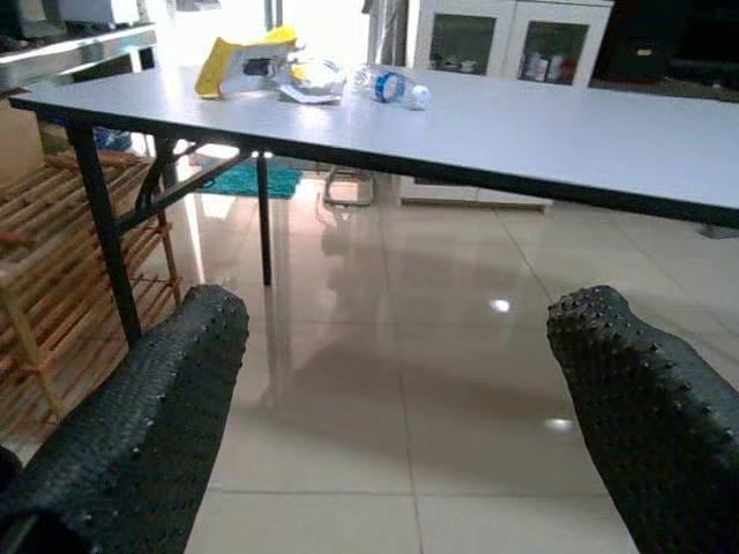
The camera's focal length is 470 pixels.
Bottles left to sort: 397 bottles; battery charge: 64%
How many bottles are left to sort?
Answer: There are 397 bottles left to sort.
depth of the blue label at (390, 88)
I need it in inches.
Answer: Approximately 29.7 inches
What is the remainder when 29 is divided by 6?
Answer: The remainder when 29 is divided by 6 is 5.
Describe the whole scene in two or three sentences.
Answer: A light-topped folding table with a dark edge and dark legs stands on a shiny tiled floor, with a yellow and white item, a crumpled clear and silver item, and a clear plastic bottle on top. A wooden slatted rack is on the left, and a white cabinet with glass panels is in the background. Two black, bumpy gripper fingers reach in from the bottom corners.
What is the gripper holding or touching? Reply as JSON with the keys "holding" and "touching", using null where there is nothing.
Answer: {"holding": null, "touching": null}
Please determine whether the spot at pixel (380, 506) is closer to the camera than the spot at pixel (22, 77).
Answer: Yep
